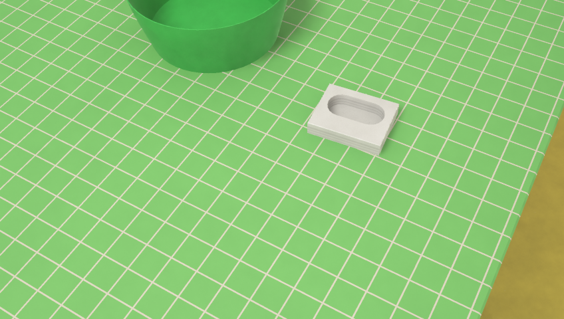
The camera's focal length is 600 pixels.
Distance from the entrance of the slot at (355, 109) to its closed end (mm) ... 14 mm
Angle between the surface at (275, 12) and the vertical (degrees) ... 10 deg
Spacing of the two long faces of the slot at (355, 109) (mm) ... 29 mm
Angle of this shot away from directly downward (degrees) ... 38 deg
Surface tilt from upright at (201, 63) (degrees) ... 14 deg
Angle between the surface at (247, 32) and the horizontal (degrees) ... 79 deg
